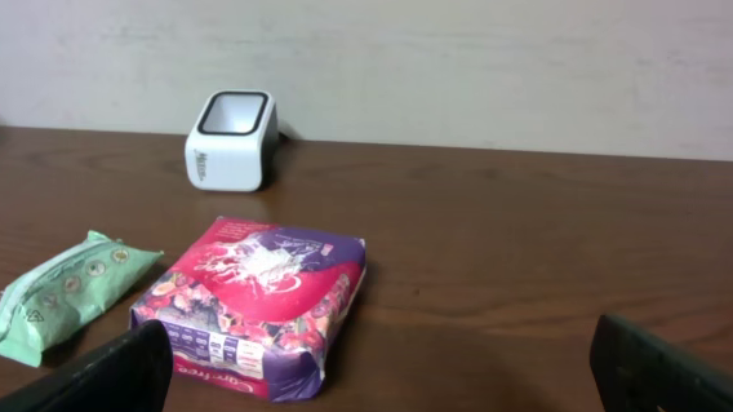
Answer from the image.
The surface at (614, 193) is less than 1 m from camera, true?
yes

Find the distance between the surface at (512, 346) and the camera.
It's about 297 mm away.

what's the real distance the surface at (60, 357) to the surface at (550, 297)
Somewhere around 368 mm.

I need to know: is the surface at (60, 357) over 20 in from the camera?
no

